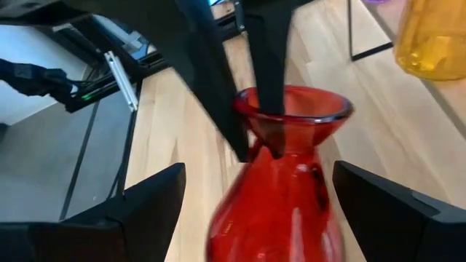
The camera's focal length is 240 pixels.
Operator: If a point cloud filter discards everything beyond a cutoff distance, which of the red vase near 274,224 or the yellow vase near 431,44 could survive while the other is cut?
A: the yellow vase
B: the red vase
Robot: B
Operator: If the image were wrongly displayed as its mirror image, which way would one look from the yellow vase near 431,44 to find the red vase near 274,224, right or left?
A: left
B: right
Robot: B
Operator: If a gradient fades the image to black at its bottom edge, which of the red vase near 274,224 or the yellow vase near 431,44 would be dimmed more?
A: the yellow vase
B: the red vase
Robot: B
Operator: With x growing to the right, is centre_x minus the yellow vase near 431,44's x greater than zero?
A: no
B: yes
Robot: A
